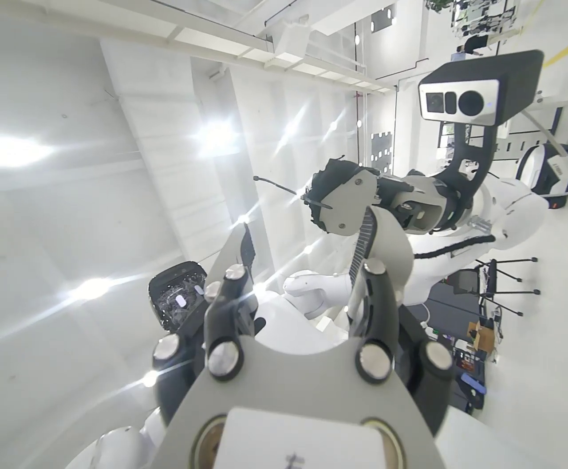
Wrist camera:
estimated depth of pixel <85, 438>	3.4m
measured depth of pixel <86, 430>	3.4m
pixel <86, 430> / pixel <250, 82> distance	7.7m
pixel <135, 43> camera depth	3.6m
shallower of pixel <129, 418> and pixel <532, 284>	pixel <532, 284>
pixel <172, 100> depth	4.1m
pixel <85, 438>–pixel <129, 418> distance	0.6m
